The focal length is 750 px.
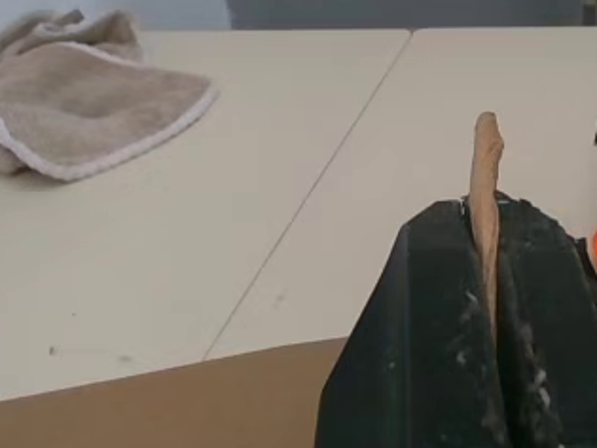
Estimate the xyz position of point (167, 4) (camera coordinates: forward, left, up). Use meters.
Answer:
(0.931, 0.159, 0.269)

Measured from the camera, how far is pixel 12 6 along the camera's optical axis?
0.742 m

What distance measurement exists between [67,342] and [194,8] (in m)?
0.642

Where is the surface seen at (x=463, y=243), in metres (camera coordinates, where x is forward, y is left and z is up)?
(0.073, -0.016, -0.002)

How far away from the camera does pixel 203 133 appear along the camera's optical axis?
0.599 m

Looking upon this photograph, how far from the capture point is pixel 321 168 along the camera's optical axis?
51.9 cm

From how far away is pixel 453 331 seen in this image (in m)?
0.063

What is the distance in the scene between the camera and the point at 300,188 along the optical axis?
50.5 cm

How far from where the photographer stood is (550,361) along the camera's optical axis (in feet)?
0.195

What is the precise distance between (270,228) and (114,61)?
28.3 centimetres

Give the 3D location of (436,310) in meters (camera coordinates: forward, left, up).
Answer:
(0.065, -0.012, -0.008)

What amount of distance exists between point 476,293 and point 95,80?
63.2cm

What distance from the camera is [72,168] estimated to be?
22.45 inches

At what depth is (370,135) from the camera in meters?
0.542

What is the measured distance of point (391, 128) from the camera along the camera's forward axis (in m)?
0.543
